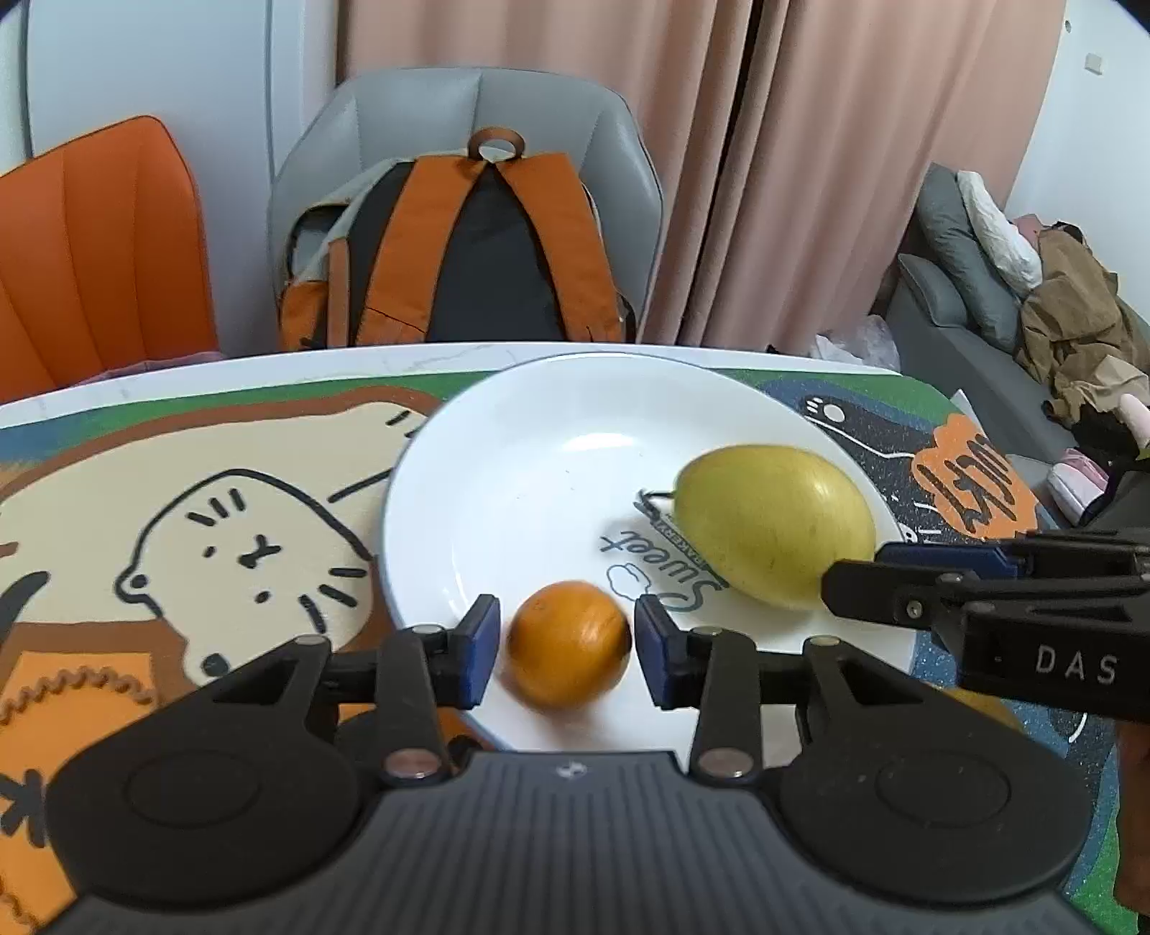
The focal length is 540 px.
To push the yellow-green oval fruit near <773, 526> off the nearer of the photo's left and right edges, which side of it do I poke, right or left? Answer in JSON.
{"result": "left"}
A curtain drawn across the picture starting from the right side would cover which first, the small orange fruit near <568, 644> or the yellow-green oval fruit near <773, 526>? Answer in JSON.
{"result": "the yellow-green oval fruit"}
